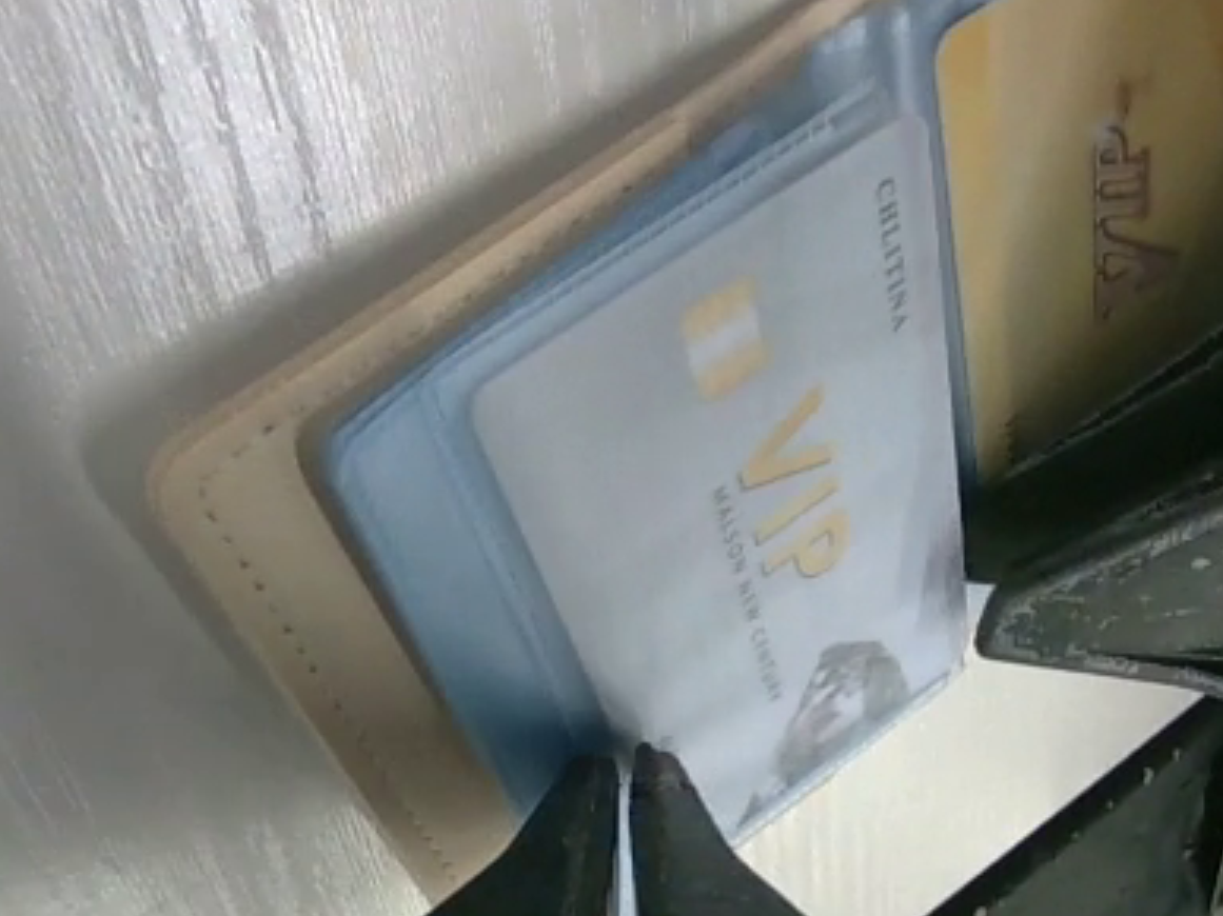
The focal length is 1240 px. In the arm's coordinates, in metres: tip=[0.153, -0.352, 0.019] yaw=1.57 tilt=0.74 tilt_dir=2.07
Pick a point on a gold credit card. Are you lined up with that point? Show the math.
Gold credit card: pixel (1107, 99)
Spot straight below the gripper: (585, 754)
Gap right in the picture ≈ 0.075 m
Gap up in the picture ≈ 0.070 m
Picture right, in the arm's axes = (cos(yaw), sin(yaw)) = (cos(1.57), sin(1.57)) = (0.001, 1.000)
Picture up, in the arm's axes = (-sin(yaw), cos(yaw)) = (-1.000, 0.001)
Move = gap right · picture right + gap up · picture up = 0.075 · (0.001, 1.000) + 0.070 · (-1.000, 0.001) = (-0.070, 0.075) m
Target = tip + move = (0.153, -0.352) + (-0.070, 0.075) = (0.083, -0.277) m
Length of the move = √((-0.070)² + 0.075²) = 0.103 m
Lined up (within 0.02 m)? 0.103 ≥ 0.02, so no
